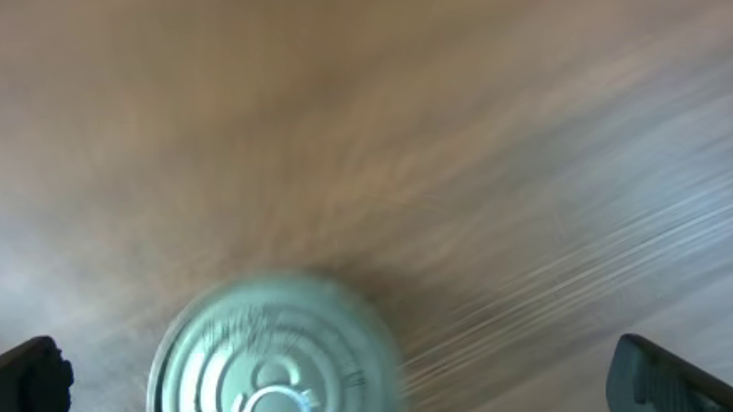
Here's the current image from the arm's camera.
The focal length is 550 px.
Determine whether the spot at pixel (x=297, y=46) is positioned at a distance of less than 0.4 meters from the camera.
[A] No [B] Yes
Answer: B
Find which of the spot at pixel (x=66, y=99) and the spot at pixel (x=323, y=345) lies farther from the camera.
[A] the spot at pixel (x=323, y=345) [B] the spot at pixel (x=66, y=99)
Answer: B
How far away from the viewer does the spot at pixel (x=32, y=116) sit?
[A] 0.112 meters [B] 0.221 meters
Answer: B
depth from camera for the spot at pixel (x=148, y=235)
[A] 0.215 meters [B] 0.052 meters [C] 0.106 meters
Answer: A
